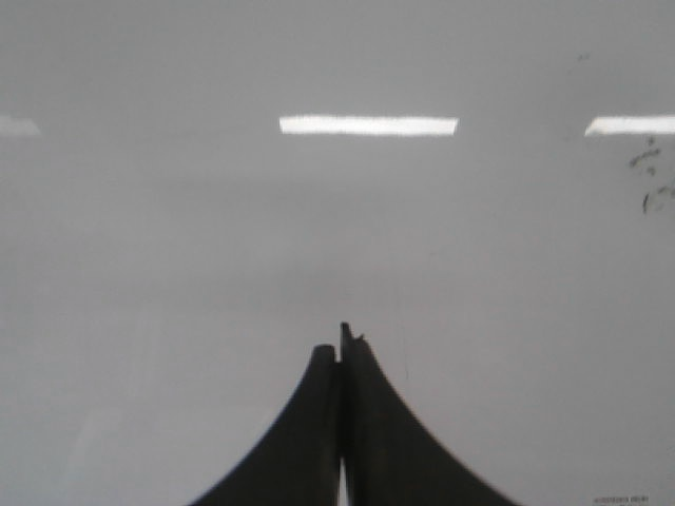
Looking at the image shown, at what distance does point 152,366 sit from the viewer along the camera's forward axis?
39.7cm

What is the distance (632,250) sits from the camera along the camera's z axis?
1.259 feet

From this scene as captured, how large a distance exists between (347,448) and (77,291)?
354 mm

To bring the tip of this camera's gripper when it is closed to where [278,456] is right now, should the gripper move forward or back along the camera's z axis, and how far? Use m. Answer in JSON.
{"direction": "back", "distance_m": 0.045}

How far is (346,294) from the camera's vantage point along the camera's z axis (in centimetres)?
38.9

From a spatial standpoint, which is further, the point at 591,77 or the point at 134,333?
the point at 134,333

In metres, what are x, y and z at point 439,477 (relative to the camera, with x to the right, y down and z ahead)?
(0.013, 0.030, 0.066)

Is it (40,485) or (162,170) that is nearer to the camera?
(162,170)

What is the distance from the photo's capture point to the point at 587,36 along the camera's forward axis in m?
0.357

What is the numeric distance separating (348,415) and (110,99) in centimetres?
34.1

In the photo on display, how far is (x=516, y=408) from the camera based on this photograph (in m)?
0.405

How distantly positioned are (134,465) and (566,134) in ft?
1.346

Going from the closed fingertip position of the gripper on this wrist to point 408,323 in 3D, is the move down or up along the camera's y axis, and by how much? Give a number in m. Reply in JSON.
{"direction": "down", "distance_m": 0.030}

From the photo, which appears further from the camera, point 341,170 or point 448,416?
point 448,416

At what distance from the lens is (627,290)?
389mm

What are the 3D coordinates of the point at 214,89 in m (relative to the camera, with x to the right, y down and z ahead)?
(-0.083, -0.105, 0.362)

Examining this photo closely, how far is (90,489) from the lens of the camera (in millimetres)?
416

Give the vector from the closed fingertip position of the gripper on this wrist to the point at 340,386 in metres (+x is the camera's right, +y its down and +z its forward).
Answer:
(-0.002, -0.006, -0.023)

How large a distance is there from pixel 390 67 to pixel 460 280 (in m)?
0.161

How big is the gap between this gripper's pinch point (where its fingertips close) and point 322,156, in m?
0.271

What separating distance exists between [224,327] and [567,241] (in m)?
0.262

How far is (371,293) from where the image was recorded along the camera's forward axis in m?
0.389

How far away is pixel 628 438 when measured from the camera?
410 mm

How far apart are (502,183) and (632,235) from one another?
10.3 cm

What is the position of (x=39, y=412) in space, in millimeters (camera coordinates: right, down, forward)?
(-227, 132, 404)
